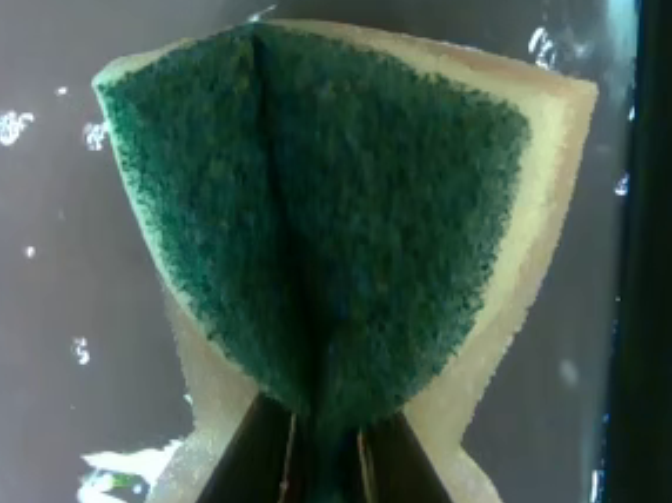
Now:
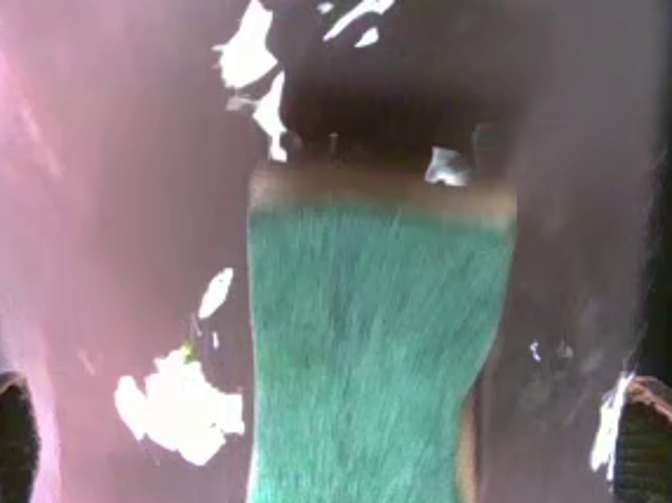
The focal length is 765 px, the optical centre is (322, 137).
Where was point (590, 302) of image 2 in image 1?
[582, 38]
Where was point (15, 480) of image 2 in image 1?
on the gripper
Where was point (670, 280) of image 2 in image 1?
out of view
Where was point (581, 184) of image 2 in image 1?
out of view
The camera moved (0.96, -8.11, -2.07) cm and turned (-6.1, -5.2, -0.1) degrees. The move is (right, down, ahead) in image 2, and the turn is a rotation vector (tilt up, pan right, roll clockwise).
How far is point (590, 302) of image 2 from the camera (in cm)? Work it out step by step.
In image 1: (582, 38)
Lens distortion: small
Without the rotation = (582, 38) rotated by (6.1, 5.2, 0.1) degrees = (669, -51)
Disparity in y = -51 - 302 = -353 px
Pixels from centre = -51 - 137 = -188 px
Depth = (focal length * move down - pixels from centre * move ahead) / disparity = (765 * (-8.11) - (-188) * (-2.07)) / (-353) = (-6204.15 - 389.16) / (-353) = -6593.31 / (-353) = 18.7 cm
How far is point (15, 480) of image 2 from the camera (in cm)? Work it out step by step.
In image 1: it moves with the camera, so can't triangulate
Depth: about 9.0 cm
